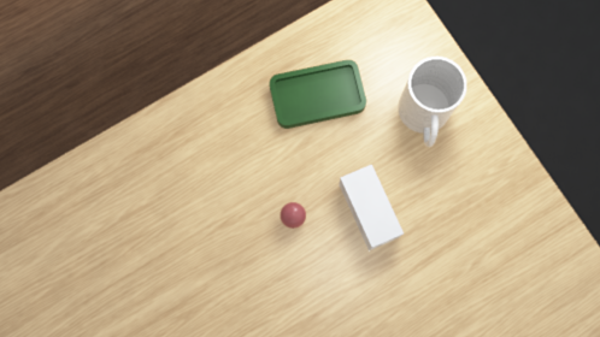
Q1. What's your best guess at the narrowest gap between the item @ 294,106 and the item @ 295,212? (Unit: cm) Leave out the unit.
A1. 12.3

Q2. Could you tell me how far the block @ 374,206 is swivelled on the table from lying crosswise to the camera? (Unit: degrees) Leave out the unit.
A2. 67

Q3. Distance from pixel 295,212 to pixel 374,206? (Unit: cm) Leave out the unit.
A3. 11.6

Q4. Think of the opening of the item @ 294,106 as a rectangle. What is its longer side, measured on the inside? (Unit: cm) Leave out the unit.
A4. 12.6

